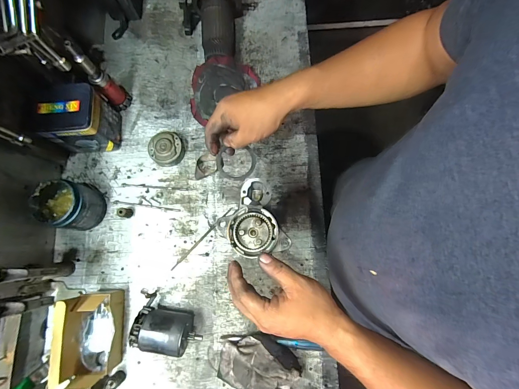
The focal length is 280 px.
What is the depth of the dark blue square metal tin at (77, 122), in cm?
57.8
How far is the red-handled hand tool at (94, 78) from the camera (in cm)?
56.7
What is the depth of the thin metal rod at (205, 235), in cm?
59.0
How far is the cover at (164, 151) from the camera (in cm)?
61.2
